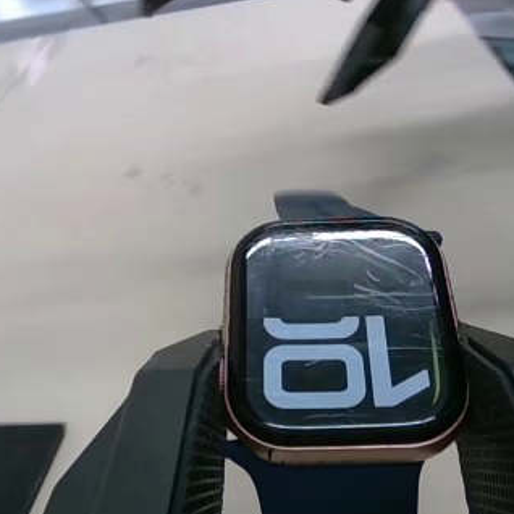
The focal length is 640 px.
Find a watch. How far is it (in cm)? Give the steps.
Pixel: (345, 388)
Edge pixels: (230, 443), (450, 443)
Span in the image = 450 − 230 = 220 px
Actual span ≈ 3.0 cm
Depth = focal length × actual span / span in the image = 640 × 3.0 / 220 = 8.7 cm
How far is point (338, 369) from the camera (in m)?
0.088
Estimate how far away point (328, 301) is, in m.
0.094
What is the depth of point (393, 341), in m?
0.090
